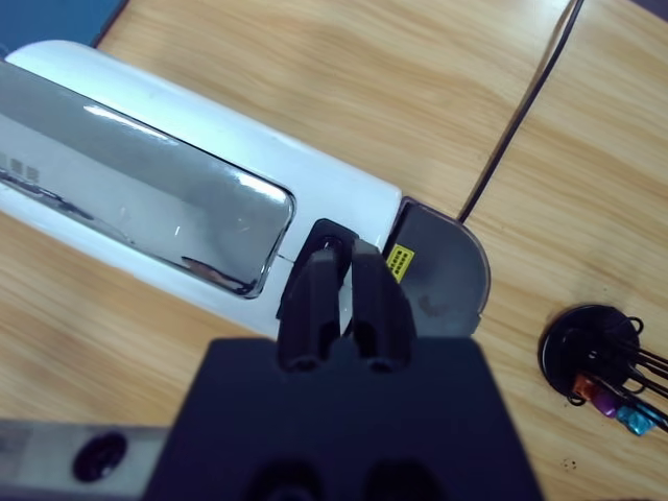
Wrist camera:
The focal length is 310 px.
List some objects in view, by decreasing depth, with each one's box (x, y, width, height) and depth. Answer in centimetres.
black jewelry stand: [539, 305, 129, 127]; 33.3 cm
white laminator machine: [0, 41, 490, 297]; 12.7 cm

